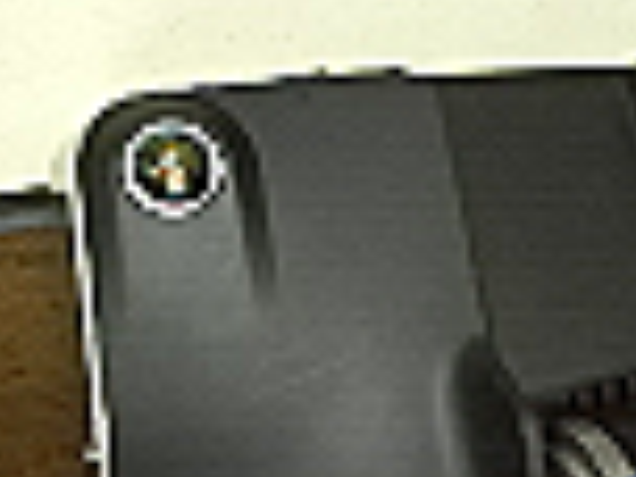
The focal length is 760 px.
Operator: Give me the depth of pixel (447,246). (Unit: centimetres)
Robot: 47.5 cm
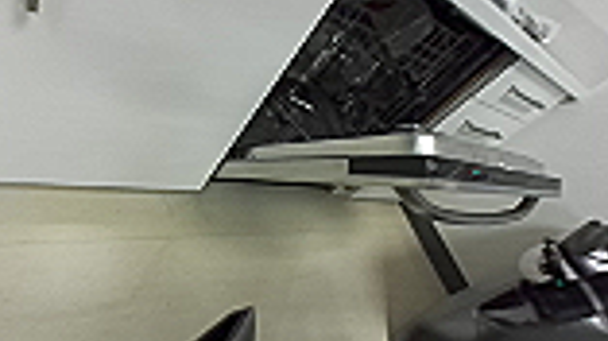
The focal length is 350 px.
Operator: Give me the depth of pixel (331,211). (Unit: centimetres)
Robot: 145.1 cm
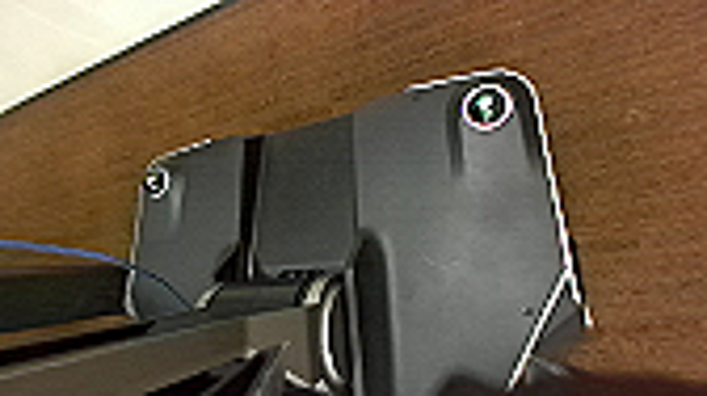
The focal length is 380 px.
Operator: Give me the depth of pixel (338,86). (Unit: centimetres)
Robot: 76.2 cm
